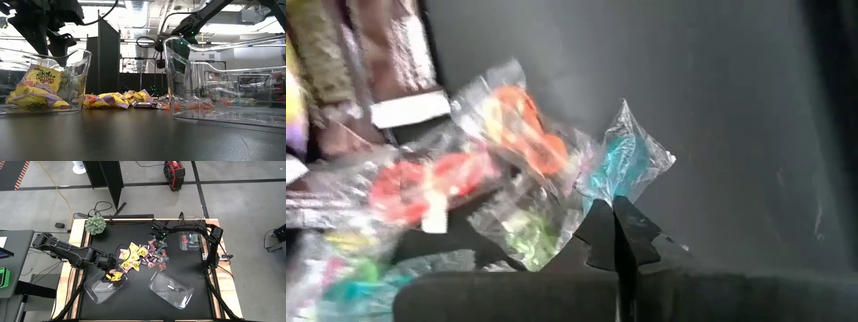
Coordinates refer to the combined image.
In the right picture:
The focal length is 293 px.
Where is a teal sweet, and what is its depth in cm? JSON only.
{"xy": [624, 161], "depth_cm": 14.1}
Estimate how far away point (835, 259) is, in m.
0.164
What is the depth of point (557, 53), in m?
0.140
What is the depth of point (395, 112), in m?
0.126
